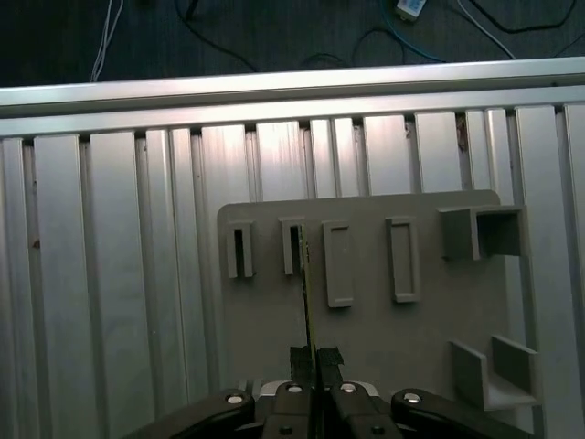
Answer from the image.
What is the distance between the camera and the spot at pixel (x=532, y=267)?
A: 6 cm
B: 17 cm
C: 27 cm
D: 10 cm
C: 27 cm
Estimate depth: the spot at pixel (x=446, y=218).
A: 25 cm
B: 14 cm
A: 25 cm
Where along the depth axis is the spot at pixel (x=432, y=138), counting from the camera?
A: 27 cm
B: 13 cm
A: 27 cm
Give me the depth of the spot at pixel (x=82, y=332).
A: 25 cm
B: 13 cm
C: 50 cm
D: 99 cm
A: 25 cm
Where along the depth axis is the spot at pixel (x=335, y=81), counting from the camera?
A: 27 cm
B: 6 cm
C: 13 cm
A: 27 cm
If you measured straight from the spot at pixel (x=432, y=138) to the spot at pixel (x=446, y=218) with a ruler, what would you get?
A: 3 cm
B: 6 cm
B: 6 cm
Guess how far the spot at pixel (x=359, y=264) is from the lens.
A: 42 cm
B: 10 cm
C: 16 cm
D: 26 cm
D: 26 cm
